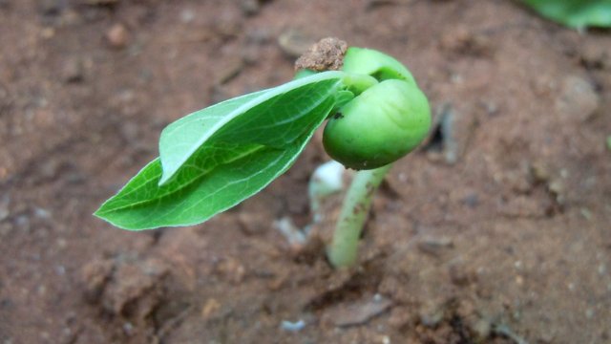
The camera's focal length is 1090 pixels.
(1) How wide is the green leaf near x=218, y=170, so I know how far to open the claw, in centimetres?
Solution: Around 1.4 centimeters, I'd say.
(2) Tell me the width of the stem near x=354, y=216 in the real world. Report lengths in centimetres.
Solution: I'd put it at 0.5 centimeters.
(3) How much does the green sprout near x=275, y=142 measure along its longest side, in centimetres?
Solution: I make the green sprout near x=275, y=142 about 5.3 centimeters.
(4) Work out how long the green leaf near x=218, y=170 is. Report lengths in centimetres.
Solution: Roughly 3.9 centimeters.
